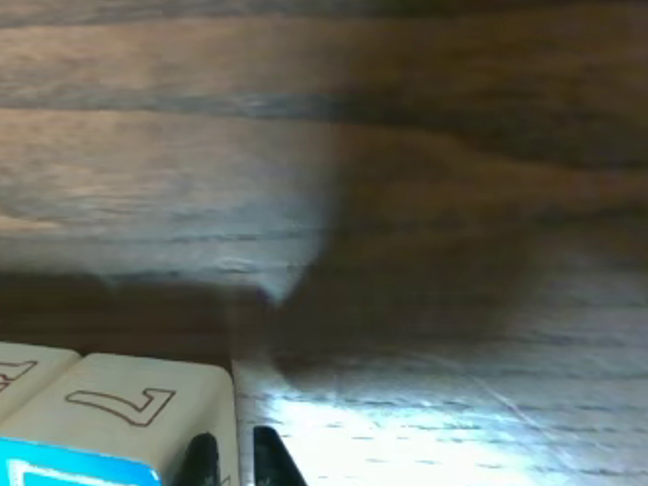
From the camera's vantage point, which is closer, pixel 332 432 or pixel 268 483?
pixel 268 483

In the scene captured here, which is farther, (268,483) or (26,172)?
(26,172)

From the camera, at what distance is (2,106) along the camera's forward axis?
0.11 m

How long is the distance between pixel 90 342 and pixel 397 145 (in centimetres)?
6.7

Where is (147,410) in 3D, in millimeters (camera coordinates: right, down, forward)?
(-28, 26, 96)

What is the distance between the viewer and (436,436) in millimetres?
106

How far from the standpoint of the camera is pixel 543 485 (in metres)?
0.10

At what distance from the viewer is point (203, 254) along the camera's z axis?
0.11 meters

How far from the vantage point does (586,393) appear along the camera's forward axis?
0.328 ft

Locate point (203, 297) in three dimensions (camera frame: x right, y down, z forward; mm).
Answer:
(-21, 9, 108)

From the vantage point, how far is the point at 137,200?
0.348ft

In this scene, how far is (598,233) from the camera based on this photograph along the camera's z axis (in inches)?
3.69

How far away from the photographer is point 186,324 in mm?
110

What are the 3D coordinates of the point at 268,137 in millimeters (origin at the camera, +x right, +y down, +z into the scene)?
(-9, -16, 99)

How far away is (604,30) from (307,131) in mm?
40

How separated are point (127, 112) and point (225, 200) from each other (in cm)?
2.2

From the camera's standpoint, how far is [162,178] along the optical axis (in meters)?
0.10

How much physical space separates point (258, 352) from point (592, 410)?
0.05 m

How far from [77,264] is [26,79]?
1.35 inches
